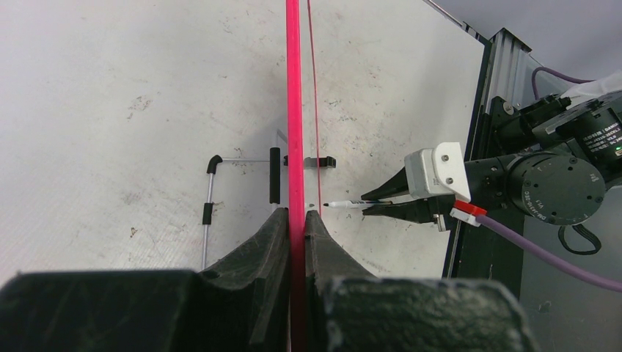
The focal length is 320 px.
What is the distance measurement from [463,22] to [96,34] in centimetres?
72.6

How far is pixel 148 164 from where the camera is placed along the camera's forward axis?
377 mm

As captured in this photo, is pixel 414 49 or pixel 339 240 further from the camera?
pixel 414 49

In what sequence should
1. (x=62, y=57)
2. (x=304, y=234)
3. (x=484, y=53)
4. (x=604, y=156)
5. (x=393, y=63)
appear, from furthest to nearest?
(x=484, y=53)
(x=393, y=63)
(x=62, y=57)
(x=604, y=156)
(x=304, y=234)

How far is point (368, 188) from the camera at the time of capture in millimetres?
484

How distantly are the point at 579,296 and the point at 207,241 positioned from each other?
676 mm

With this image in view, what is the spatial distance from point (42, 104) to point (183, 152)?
0.158m

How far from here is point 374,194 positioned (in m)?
0.402

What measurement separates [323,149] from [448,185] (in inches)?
9.29

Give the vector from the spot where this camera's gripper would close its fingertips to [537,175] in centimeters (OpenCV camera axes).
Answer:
(18.9, -2.1, 10.4)

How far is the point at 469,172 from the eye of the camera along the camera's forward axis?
32.2 centimetres

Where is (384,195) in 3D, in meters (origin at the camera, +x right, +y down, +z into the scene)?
(0.092, 0.019, 0.388)

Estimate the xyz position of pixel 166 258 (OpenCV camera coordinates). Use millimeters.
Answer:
(-162, 89, 358)

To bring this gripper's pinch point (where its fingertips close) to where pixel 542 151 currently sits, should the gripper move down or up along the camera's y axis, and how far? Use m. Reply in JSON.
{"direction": "up", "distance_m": 0.044}

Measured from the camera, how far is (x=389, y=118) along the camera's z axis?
0.537 m

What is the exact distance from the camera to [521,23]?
715 mm

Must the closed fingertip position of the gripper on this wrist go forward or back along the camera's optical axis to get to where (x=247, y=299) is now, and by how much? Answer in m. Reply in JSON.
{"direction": "back", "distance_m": 0.103}

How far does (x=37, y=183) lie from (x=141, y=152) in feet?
0.346

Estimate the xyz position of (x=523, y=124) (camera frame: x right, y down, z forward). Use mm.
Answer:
(380, -99, 557)

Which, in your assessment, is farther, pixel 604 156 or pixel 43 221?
pixel 43 221

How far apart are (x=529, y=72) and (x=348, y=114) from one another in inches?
21.01

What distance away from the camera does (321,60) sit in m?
0.520

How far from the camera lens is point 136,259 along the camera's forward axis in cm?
34.7

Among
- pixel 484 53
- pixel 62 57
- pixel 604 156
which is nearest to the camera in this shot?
pixel 604 156

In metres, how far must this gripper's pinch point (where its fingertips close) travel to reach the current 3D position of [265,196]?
0.276

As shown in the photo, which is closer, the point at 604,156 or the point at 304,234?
the point at 304,234

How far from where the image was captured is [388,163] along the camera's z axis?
512 mm
